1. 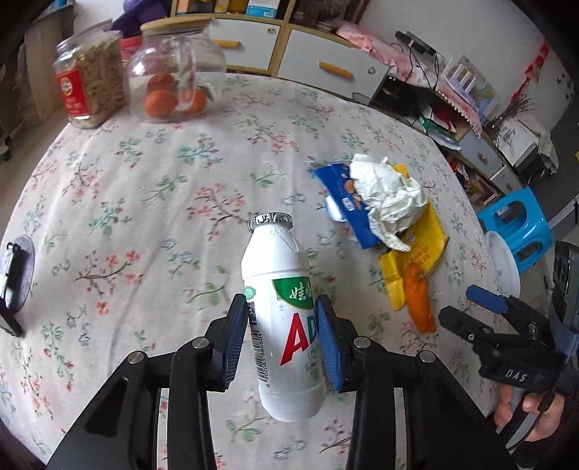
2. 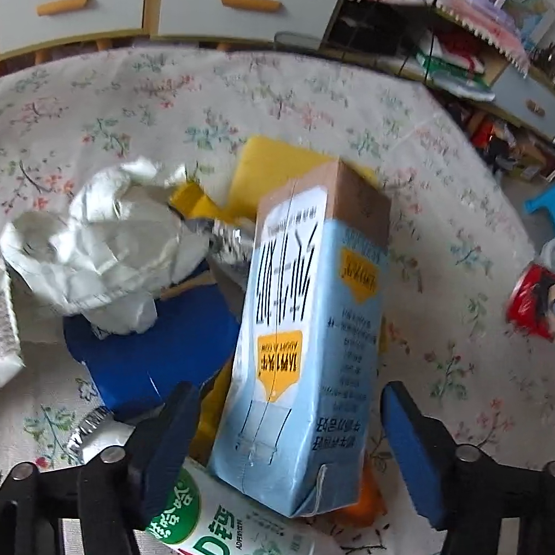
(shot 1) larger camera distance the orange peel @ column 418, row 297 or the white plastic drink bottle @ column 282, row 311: The orange peel.
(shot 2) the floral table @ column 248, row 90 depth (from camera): 25 centimetres.
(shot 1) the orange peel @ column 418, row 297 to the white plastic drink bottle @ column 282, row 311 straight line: 14 centimetres.
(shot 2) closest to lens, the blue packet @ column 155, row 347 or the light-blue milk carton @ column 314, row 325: The light-blue milk carton.
